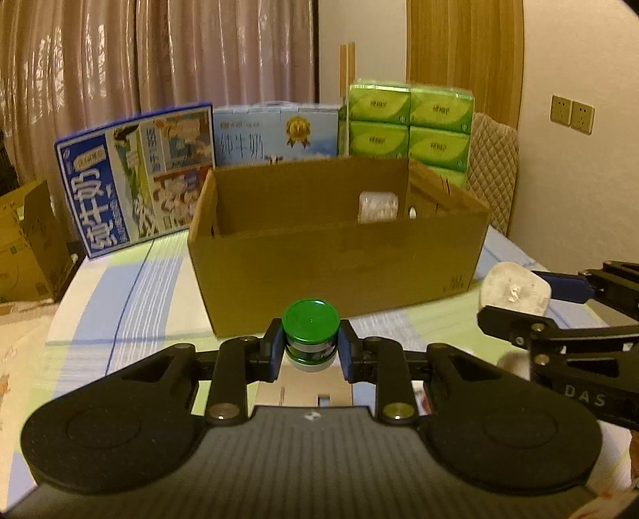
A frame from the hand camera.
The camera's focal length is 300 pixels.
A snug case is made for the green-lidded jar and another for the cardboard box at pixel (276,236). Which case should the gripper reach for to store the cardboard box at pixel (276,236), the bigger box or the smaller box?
the bigger box
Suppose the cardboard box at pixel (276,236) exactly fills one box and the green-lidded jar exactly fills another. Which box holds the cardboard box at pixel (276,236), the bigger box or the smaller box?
the bigger box
